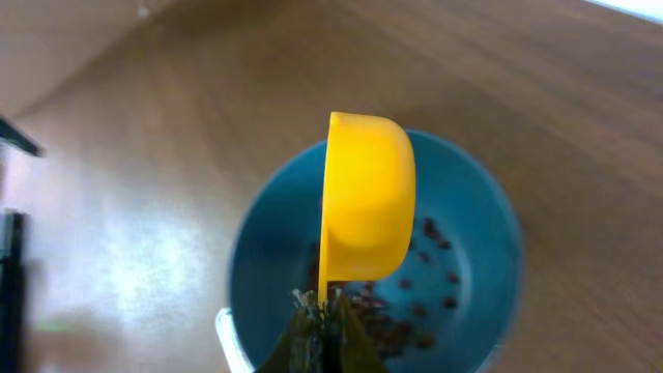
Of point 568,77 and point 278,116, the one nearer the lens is point 568,77.
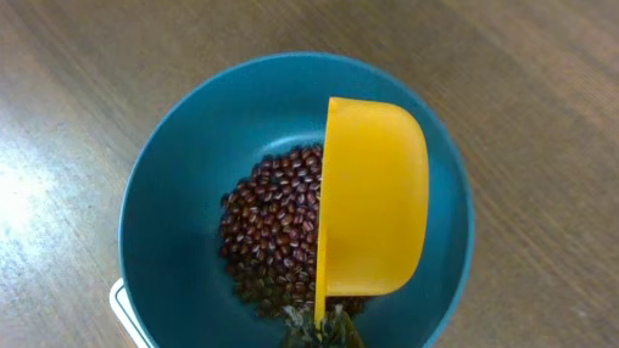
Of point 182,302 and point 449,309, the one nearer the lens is point 449,309.
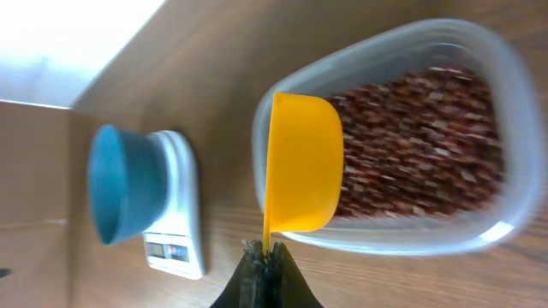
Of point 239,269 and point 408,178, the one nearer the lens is point 239,269.
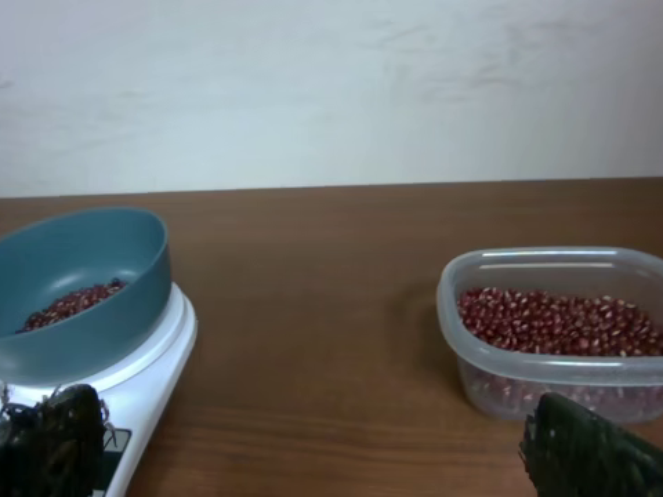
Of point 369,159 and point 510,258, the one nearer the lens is point 510,258.
